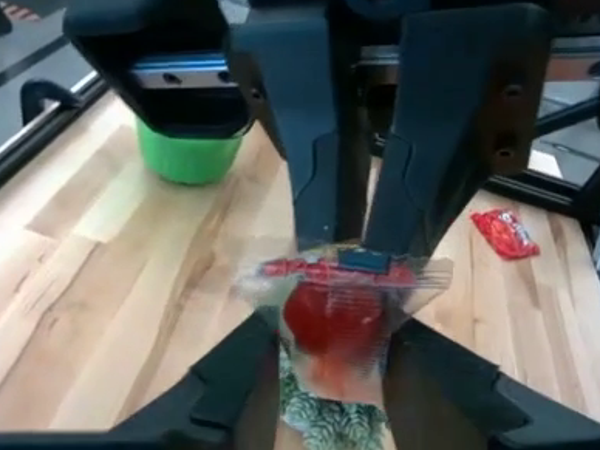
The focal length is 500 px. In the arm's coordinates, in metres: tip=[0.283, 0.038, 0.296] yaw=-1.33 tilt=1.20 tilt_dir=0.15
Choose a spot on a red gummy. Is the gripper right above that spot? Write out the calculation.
Red gummy: pixel (327, 330)
Where the gripper would land: (330, 328)
Gap right in the image ≈ -0.003 m
Gap up in the image ≈ -0.008 m
Image right, in the arm's axes = (cos(yaw), sin(yaw)) = (cos(-1.33), sin(-1.33)) = (0.238, -0.971)
Image up, in the arm's axes = (-sin(yaw), cos(yaw)) = (0.971, 0.238)
Move = gap right × image right + gap up × image up = -0.003 × (0.238, -0.971) + (-0.008) × (0.971, 0.238) = (-0.008, 0.001) m
Target = tip + move = (0.283, 0.038) + (-0.008, 0.001) = (0.275, 0.039) m
Distance to move = √((-0.008)² + 0.001²) = 0.008 m
Lined up (within 0.02 m)? 0.008 < 0.02, so yes
